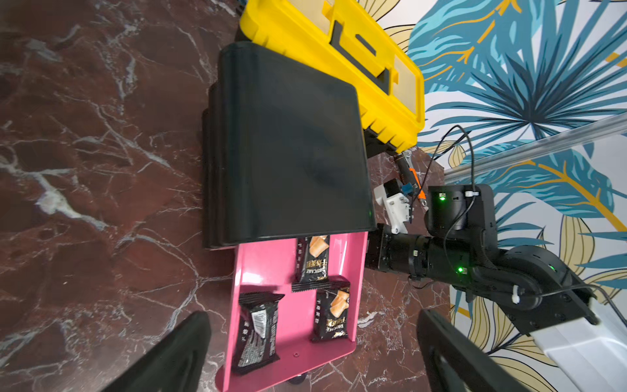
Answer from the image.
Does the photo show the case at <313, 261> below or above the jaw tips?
above

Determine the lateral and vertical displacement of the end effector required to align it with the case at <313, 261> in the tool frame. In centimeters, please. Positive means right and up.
(0.2, -10.1)

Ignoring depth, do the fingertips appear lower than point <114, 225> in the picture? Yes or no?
yes

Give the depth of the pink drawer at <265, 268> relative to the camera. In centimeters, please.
24.9

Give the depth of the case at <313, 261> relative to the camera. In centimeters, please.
26.9

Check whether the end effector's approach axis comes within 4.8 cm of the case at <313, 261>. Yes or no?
no

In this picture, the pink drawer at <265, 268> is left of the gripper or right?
left

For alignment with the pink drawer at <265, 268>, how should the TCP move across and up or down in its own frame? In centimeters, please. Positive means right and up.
(-5.4, -9.4)

